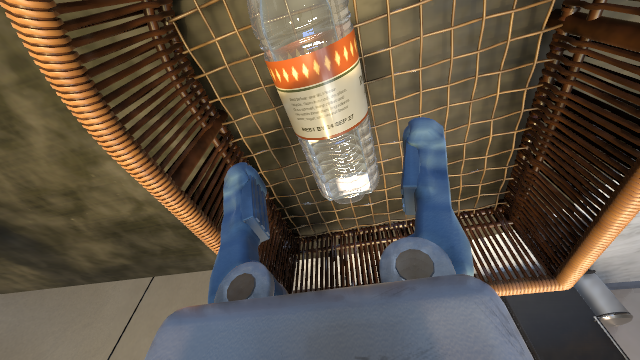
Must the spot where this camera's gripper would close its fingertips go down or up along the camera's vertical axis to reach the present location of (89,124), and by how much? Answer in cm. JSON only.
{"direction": "up", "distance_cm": 2.0}

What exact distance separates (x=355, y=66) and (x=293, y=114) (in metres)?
0.05

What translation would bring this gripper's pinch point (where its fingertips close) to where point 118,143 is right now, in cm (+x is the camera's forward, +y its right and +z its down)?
(2.1, -12.4, -1.1)

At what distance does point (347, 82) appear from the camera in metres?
0.16

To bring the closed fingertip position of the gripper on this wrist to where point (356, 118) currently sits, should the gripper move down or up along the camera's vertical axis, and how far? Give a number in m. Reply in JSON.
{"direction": "up", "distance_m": 0.035}

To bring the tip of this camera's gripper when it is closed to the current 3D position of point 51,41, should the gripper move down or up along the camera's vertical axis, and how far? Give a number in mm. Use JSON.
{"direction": "up", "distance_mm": 51}

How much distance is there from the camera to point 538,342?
1652 mm

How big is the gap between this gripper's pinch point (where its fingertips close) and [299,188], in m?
0.22

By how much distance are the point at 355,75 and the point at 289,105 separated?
51mm

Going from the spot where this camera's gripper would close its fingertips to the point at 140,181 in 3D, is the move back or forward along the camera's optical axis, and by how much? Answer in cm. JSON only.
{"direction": "forward", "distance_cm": 3.9}

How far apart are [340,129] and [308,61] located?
0.05 metres

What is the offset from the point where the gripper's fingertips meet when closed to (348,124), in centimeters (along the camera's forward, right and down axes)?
(5.5, 1.7, -3.0)

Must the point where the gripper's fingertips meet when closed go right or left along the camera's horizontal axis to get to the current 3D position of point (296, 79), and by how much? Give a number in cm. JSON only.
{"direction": "left", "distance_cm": 1.9}

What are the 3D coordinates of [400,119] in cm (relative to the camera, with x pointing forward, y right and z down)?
(24.2, 8.1, -6.1)

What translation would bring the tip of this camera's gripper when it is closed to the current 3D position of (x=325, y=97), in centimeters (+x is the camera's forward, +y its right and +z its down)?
(3.8, 0.0, -4.4)

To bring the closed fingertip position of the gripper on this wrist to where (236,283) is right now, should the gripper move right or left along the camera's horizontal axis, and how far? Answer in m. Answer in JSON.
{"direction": "left", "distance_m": 0.029}

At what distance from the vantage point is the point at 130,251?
1.496ft

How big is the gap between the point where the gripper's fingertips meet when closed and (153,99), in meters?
0.14

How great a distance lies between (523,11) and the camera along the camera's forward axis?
0.645 feet

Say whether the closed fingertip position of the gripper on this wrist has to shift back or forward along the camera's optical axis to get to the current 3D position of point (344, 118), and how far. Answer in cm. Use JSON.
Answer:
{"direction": "forward", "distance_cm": 5.1}
